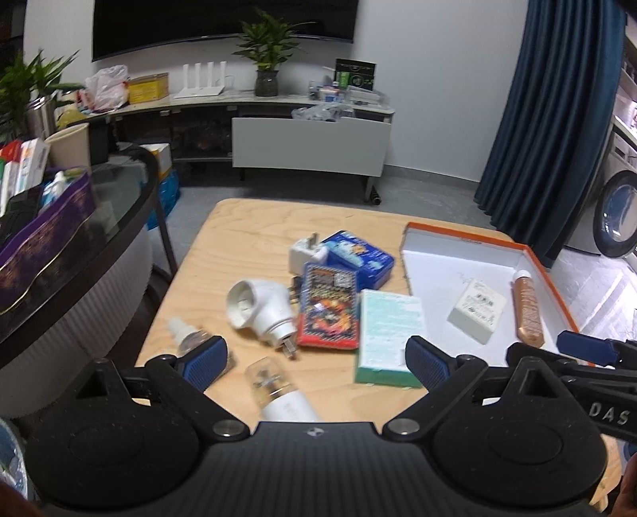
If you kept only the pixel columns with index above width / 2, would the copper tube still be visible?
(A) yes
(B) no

A

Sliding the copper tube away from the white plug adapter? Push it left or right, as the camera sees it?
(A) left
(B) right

B

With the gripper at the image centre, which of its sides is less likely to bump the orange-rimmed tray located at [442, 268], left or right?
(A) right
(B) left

B

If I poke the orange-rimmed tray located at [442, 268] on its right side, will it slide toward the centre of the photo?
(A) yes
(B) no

A

